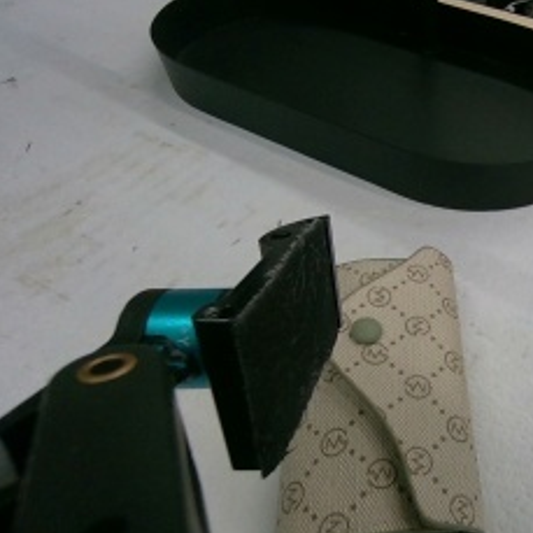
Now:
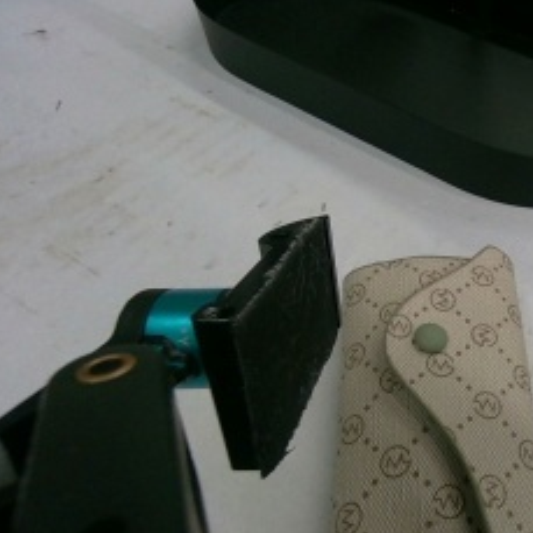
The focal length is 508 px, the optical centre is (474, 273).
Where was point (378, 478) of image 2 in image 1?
[318, 458]
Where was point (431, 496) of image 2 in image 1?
[366, 470]
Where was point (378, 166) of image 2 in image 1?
[331, 182]
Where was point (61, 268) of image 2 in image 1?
[32, 296]
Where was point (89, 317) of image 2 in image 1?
[59, 338]
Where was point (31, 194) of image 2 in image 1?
[3, 230]
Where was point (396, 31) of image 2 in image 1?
[350, 56]
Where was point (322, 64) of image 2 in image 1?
[279, 91]
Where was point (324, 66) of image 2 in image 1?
[281, 93]
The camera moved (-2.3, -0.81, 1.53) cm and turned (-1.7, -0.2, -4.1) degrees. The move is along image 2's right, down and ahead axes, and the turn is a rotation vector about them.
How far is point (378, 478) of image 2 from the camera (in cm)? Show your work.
Match in image 1: (318, 458)
Lens distortion: small
Without the rotation = (318, 458) rotated by (1.7, 0.2, 4.1) degrees = (309, 430)
Shift in x = 309 - 378 = -69 px
Pixels from centre = 309 - 474 = -165 px
Depth = (focal length * move right - pixels from centre * move ahead) / shift = (508 * (-2.3) - (-165) * 1.53) / (-69) = (-1168.4 - (-252.45)) / (-69) = -915.95 / (-69) = 13.3 cm
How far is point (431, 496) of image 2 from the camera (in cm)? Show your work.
Match in image 1: (366, 470)
Lens distortion: small
Without the rotation = (366, 470) rotated by (1.7, 0.2, 4.1) degrees = (356, 445)
Shift in x = 356 - 431 = -75 px
Pixels from centre = 356 - 474 = -118 px
Depth = (focal length * move right - pixels from centre * move ahead) / shift = (508 * (-2.3) - (-118) * 1.53) / (-75) = (-1168.4 - (-180.54)) / (-75) = -987.86 / (-75) = 13.2 cm
